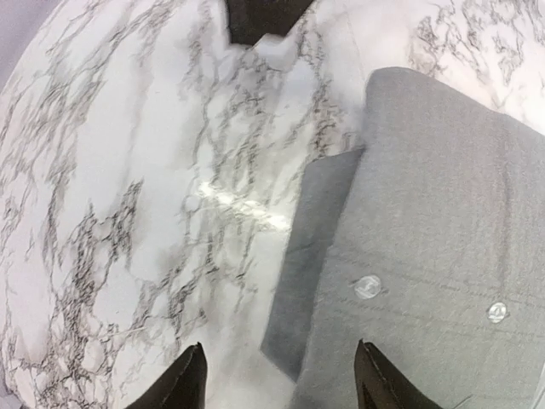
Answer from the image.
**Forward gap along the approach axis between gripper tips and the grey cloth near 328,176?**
0.129 m

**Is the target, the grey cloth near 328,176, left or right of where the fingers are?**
right

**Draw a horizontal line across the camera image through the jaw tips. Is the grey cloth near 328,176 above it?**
yes

